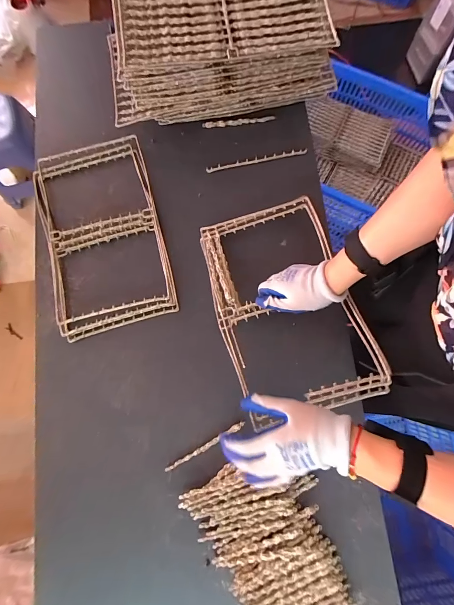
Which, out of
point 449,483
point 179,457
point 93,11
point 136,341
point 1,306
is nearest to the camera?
point 449,483

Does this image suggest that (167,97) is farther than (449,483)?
Yes

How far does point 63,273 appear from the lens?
1.889ft

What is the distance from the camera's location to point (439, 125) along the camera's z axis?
0.208 meters

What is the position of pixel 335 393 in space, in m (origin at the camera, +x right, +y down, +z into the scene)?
(0.169, 0.142, 0.456)

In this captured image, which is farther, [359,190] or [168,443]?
[359,190]

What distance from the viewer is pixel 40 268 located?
1.907ft

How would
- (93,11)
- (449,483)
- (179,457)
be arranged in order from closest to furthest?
(449,483) < (179,457) < (93,11)

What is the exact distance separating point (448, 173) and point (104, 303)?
55.5cm

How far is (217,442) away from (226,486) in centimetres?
6.8

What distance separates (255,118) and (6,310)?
1254 mm

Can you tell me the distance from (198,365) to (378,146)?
108.1 cm

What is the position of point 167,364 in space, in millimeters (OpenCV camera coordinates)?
(-113, 119, 557)

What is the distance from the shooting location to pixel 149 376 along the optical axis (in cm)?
55.8

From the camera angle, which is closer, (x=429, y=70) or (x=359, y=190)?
(x=359, y=190)

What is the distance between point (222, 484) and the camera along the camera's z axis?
0.486 metres

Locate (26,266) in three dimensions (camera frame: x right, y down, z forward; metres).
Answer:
(-0.897, -0.163, 1.309)

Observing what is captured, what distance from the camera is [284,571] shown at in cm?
46.5

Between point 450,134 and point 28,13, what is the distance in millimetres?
1870

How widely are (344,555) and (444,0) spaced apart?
1.956m

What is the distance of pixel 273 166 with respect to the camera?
61.9 cm

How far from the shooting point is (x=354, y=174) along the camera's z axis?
3.665ft

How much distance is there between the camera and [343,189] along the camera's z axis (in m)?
1.111
